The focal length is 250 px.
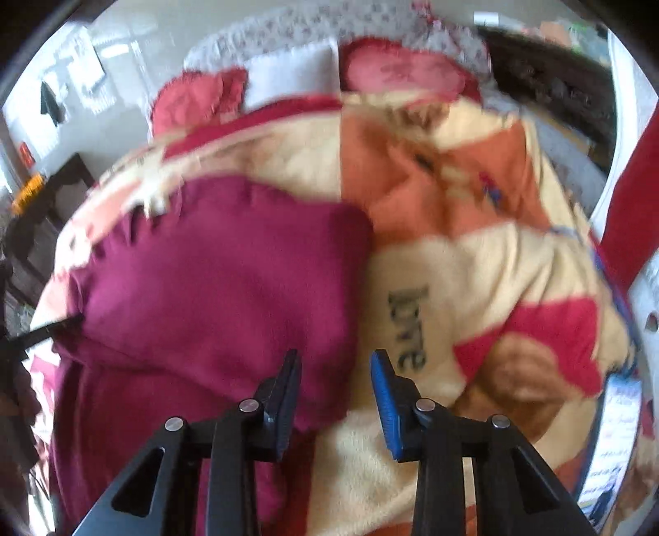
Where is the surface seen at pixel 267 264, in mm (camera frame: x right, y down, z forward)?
(-41, -19, 162)

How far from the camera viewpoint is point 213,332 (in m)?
0.148

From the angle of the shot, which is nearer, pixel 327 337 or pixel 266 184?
pixel 327 337

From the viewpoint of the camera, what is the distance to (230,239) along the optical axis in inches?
7.01

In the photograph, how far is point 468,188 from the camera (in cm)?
26.3

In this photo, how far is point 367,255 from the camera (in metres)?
0.178

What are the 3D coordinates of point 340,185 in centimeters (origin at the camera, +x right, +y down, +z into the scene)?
(0.8, -9.5, 21.2)

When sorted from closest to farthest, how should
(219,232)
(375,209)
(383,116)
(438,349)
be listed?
(438,349) → (219,232) → (375,209) → (383,116)

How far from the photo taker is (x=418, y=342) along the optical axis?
15.1cm

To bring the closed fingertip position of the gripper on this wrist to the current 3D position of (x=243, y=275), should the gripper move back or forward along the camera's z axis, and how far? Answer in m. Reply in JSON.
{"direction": "forward", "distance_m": 0.033}

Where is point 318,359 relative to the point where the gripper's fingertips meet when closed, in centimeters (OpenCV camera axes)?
(-0.8, -0.1, 0.6)

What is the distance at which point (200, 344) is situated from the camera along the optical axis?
0.478 feet

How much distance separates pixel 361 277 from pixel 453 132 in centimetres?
31.3

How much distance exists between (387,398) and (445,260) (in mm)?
123

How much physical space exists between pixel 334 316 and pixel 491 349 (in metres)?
0.113

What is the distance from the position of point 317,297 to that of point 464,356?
0.105 metres

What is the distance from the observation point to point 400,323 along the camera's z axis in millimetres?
157

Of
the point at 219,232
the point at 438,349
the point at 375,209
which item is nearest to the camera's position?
the point at 438,349

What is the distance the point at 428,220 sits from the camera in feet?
0.597

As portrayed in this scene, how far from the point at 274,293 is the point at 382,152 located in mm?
180

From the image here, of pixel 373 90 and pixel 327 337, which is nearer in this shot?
pixel 327 337

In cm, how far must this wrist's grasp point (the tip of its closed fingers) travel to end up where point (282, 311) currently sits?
4.3

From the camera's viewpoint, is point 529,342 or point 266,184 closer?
point 529,342

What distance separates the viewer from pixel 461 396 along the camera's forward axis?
135 millimetres

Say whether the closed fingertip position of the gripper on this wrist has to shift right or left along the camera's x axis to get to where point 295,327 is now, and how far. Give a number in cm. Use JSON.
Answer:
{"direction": "left", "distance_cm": 2.1}

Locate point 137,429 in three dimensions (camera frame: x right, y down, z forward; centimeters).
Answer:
(-15.0, 10.5, 13.3)

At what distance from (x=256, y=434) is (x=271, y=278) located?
10.6 centimetres
